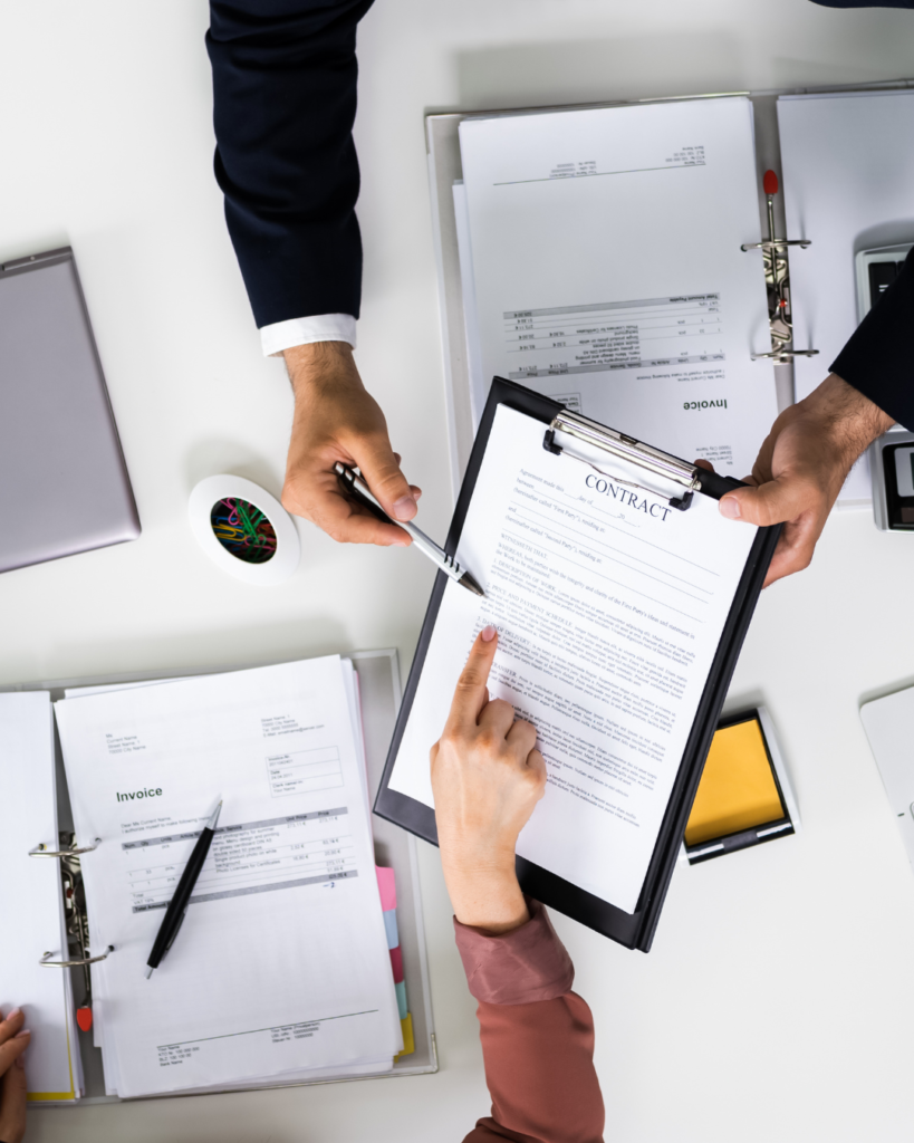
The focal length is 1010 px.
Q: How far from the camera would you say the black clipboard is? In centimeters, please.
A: about 69.4 cm
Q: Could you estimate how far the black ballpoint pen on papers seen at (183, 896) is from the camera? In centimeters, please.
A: about 83.6 cm
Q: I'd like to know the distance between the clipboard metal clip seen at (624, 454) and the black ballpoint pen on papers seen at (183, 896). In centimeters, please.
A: about 51.2 cm
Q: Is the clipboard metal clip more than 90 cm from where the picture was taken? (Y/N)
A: N
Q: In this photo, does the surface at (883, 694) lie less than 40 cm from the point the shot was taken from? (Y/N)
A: N
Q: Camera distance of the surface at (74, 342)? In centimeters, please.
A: about 84.2 cm
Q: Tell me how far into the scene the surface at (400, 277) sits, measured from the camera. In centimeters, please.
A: about 86.1 cm
